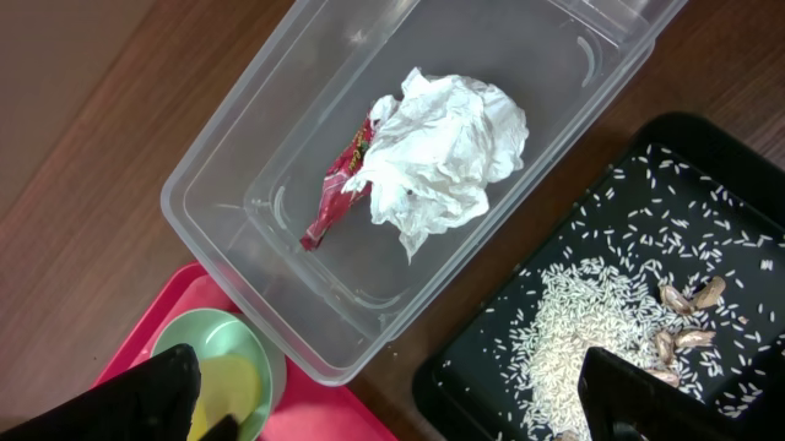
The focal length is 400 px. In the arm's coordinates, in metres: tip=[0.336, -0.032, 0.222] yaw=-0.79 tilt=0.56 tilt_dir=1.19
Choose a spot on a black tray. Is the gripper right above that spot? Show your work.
Black tray: pixel (464, 399)
Where the gripper would land: (461, 286)
Gap right in the image ≈ 0.002 m
Gap up in the image ≈ -0.089 m
Image right, in the arm's axes = (cos(yaw), sin(yaw)) = (cos(-0.79), sin(-0.79)) = (0.704, -0.710)
Image up, in the arm's axes = (-sin(yaw), cos(yaw)) = (0.710, 0.704)
Move = gap right · image right + gap up · image up = 0.002 · (0.704, -0.710) + (-0.089) · (0.710, 0.704) = (-0.062, -0.064) m
New position = tip + move = (0.336, -0.032) + (-0.062, -0.064) = (0.274, -0.096) m
Distance to move = √((-0.062)² + (-0.064)²) = 0.089 m
Lined up (within 0.02 m)? 0.089 ≥ 0.02, so no
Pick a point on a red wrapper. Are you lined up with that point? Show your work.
Red wrapper: pixel (336, 202)
Where the gripper would land: (461, 286)
Gap right in the image ≈ -0.099 m
Gap up in the image ≈ 0.067 m
Image right, in the arm's axes = (cos(yaw), sin(yaw)) = (cos(-0.79), sin(-0.79)) = (0.704, -0.710)
Image up, in the arm's axes = (-sin(yaw), cos(yaw)) = (0.710, 0.704)
Move = gap right · image right + gap up · image up = -0.099 · (0.704, -0.710) + 0.067 · (0.710, 0.704) = (-0.022, 0.117) m
New position = tip + move = (0.336, -0.032) + (-0.022, 0.117) = (0.314, 0.085) m
Distance to move = √((-0.022)² + 0.117²) = 0.119 m
Lined up (within 0.02 m)? 0.119 ≥ 0.02, so no
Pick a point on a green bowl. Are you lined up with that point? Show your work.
Green bowl: pixel (205, 328)
Where the gripper would land: (461, 286)
Gap right in the image ≈ -0.214 m
Gap up in the image ≈ -0.040 m
Image right, in the arm's axes = (cos(yaw), sin(yaw)) = (cos(-0.79), sin(-0.79)) = (0.704, -0.710)
Image up, in the arm's axes = (-sin(yaw), cos(yaw)) = (0.710, 0.704)
Move = gap right · image right + gap up · image up = -0.214 · (0.704, -0.710) + (-0.040) · (0.710, 0.704) = (-0.179, 0.124) m
New position = tip + move = (0.336, -0.032) + (-0.179, 0.124) = (0.157, 0.092) m
Distance to move = √((-0.179)² + 0.124²) = 0.218 m
Lined up (within 0.02 m)? 0.218 ≥ 0.02, so no
